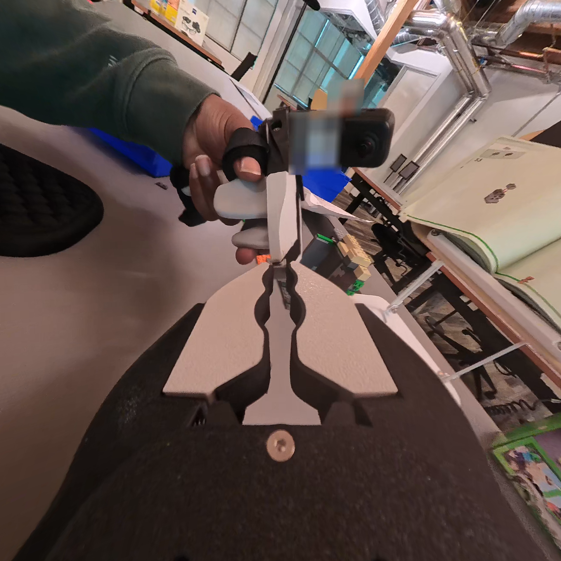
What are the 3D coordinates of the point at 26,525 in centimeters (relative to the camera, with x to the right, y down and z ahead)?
(-12.2, 11.7, 11.3)

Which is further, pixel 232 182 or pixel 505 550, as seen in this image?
pixel 232 182

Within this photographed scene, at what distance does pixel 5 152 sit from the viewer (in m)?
0.232

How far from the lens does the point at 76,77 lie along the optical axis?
19.7cm

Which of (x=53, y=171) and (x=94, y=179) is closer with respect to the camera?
(x=53, y=171)

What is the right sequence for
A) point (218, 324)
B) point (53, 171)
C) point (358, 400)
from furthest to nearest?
point (53, 171) > point (218, 324) > point (358, 400)

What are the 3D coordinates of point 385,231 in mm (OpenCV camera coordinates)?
(1023, -477, 2293)

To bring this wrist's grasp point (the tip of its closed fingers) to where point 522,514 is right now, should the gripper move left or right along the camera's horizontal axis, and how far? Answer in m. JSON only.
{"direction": "right", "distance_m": 0.299}

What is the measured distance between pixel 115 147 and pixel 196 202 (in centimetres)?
28.5

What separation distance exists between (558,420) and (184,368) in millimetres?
494

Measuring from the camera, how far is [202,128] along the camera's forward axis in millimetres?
197

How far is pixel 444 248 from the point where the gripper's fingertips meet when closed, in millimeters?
309

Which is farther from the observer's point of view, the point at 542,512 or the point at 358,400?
the point at 542,512

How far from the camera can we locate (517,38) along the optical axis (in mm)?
3150

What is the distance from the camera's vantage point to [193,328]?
0.275 ft

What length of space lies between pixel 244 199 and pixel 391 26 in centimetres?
514.8

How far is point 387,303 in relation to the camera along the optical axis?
506mm

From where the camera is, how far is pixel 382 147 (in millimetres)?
201

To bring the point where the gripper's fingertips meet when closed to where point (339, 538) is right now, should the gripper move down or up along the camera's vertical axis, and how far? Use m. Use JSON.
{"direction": "down", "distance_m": 0.051}

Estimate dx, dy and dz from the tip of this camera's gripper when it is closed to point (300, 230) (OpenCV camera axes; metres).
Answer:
(0.015, -0.029, 0.032)

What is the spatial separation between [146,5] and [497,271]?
10.281 feet

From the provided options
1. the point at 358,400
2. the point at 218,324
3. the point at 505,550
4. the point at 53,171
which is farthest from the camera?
the point at 53,171

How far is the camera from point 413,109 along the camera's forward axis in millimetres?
4331

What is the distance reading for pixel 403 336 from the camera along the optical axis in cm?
43.7

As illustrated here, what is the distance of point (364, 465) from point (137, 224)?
1.062 ft

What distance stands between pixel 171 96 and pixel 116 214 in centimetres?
15.3

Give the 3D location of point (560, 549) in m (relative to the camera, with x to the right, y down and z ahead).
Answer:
(0.332, 0.319, 0.279)
